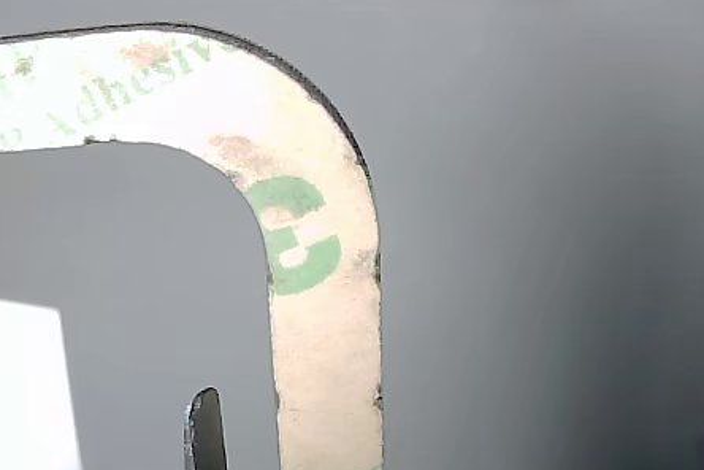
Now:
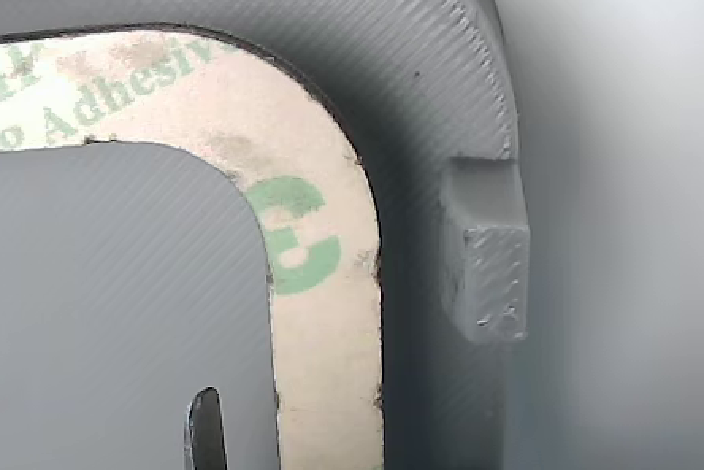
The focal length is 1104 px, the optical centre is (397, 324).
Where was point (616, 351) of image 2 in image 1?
out of view
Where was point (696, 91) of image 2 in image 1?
out of view
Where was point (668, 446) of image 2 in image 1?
out of view
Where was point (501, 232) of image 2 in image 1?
out of view
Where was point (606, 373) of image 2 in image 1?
out of view
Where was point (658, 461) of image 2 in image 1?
out of view
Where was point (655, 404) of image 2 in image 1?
out of view
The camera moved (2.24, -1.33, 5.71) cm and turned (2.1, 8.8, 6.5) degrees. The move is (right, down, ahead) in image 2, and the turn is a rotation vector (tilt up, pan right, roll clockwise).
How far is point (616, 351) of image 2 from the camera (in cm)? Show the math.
Same point in image 1: out of view, so can't triangulate
Depth ≈ 18.8 cm
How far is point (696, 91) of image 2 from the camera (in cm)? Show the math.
Same point in image 1: out of view, so can't triangulate
Depth ≈ 16.7 cm
